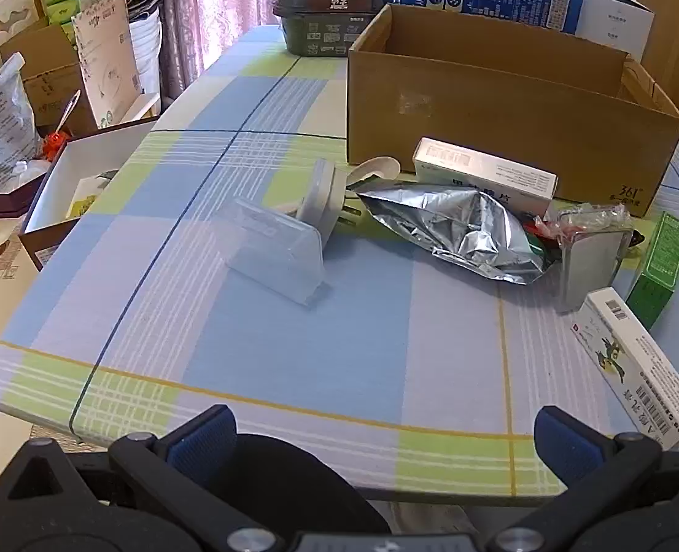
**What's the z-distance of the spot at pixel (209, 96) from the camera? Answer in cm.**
60.9 cm.

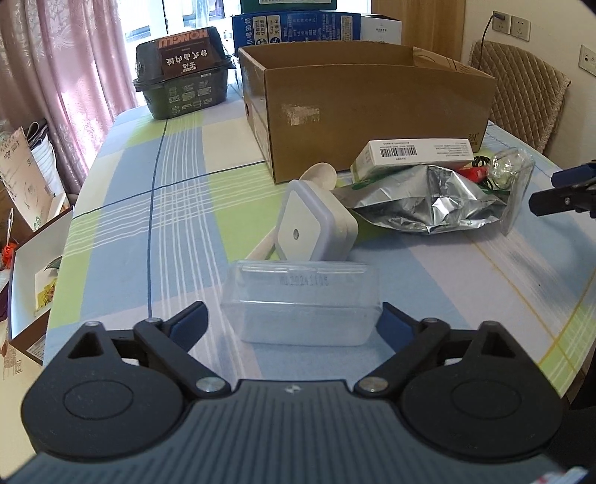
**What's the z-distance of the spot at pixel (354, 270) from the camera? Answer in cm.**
13.4 cm.

